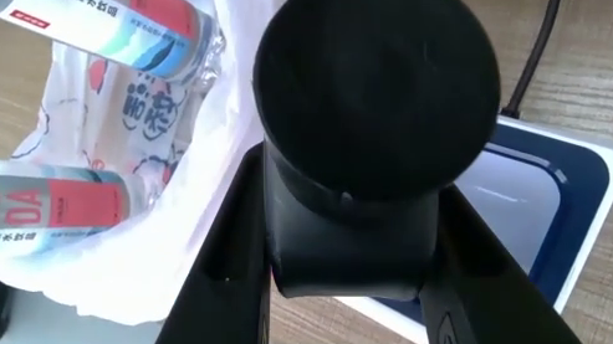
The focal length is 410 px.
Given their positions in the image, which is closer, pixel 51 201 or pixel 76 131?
pixel 51 201

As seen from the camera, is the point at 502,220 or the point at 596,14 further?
the point at 596,14

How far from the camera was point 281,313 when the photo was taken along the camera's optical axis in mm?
272

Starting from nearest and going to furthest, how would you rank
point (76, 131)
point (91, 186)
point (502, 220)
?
point (502, 220) → point (91, 186) → point (76, 131)

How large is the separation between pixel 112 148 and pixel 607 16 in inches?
14.00

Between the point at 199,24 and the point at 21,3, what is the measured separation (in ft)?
0.354

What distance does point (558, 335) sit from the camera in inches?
2.67

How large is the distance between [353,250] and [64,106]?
1.164 ft

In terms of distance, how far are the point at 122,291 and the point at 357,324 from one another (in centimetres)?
16.1

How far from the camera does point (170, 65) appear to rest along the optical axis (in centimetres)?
26.7

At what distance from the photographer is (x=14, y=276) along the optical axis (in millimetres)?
247

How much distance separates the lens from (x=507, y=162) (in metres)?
0.157

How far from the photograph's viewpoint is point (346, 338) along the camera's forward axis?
249 mm

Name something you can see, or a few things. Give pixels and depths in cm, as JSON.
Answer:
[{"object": "scanner", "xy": [556, 222], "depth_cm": 14.8}]

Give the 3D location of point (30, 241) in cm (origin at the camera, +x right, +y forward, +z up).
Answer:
(-16.3, 23.3, -4.1)

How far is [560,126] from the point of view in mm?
204

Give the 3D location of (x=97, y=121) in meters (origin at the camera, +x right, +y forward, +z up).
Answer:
(-0.183, 0.350, 0.045)

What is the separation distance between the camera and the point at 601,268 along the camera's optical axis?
191mm
